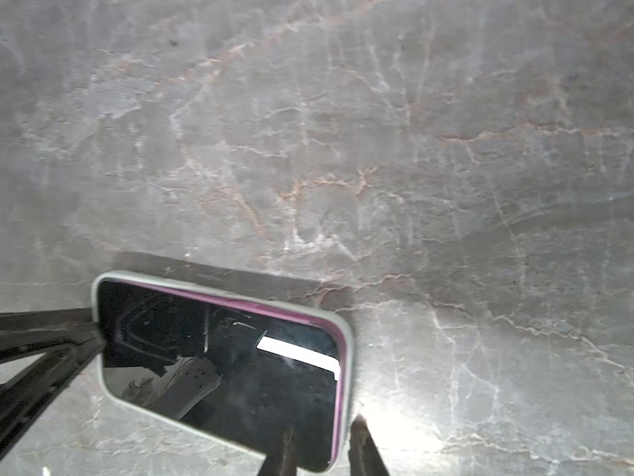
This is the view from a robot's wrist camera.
Say whether the phone is left of the gripper. Return a boolean.
True
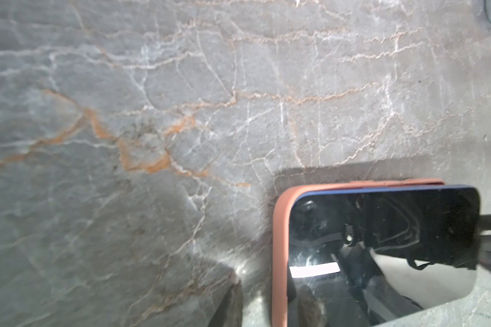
Say whether the black phone at (x=382, y=252) is left of the gripper. Return a boolean.
False
